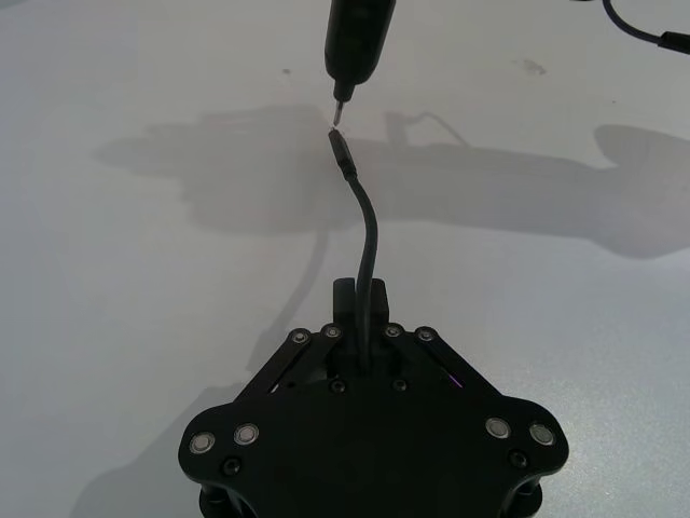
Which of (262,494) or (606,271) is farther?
(606,271)

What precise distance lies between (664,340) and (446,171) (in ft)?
0.484

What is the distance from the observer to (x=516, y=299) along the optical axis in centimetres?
22.0

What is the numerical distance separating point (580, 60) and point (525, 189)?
0.541 ft

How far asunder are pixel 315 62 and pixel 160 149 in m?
0.133

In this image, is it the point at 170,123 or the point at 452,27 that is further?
the point at 452,27

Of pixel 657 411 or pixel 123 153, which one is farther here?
pixel 123 153

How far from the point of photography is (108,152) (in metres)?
0.251

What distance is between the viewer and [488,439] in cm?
9.9

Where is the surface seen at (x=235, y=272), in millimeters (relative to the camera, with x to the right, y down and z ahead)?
(-55, 6, 216)

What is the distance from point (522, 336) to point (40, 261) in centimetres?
24.4

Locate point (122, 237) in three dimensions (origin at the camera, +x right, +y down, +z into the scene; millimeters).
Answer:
(-117, -12, 222)

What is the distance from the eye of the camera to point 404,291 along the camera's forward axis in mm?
216

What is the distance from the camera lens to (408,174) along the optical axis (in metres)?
0.260

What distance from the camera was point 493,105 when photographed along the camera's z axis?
11.90 inches

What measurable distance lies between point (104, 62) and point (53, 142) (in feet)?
0.254

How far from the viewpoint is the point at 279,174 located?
25.1 cm

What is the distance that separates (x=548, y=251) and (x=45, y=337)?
0.844 feet

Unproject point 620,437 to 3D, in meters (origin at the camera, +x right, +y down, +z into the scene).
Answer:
(0.123, 0.078, 0.186)

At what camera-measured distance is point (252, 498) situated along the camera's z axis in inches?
3.43

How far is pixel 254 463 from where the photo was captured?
0.094 meters

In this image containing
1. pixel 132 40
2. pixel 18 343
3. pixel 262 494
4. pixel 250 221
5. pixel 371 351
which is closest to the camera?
pixel 262 494

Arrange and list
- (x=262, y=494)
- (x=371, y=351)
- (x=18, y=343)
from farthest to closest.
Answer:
(x=18, y=343) > (x=371, y=351) > (x=262, y=494)
